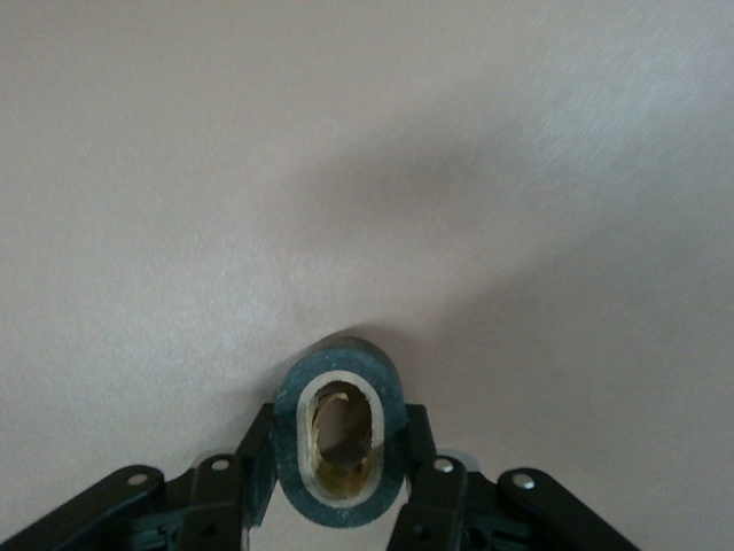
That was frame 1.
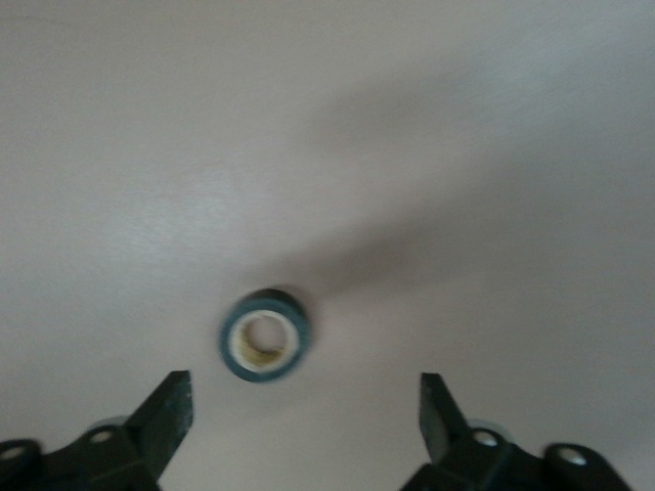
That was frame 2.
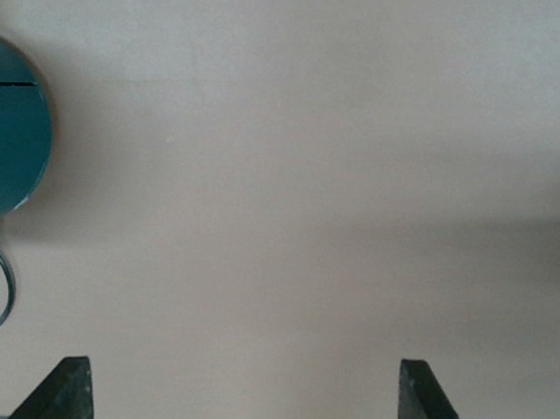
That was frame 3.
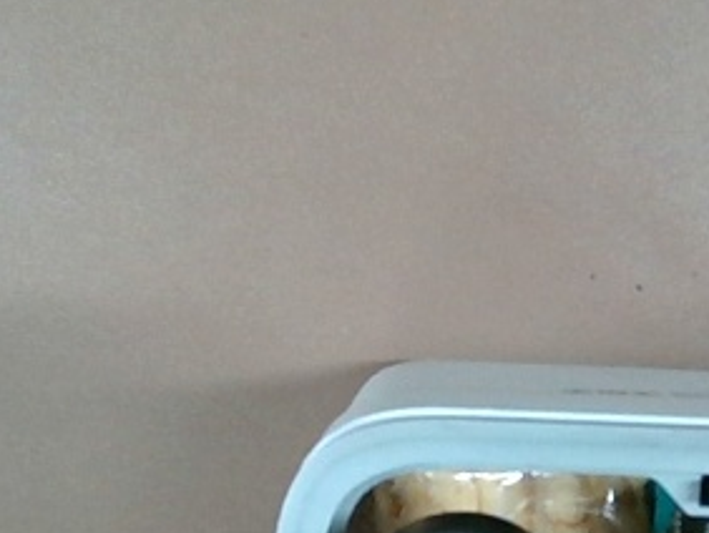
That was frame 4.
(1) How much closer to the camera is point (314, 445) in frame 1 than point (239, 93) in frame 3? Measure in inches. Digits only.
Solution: 17.9
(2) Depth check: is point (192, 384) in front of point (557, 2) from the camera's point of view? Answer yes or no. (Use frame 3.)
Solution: No.
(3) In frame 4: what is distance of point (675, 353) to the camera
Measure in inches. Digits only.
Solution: 10.3
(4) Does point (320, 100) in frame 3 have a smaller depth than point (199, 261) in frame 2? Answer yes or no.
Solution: No.
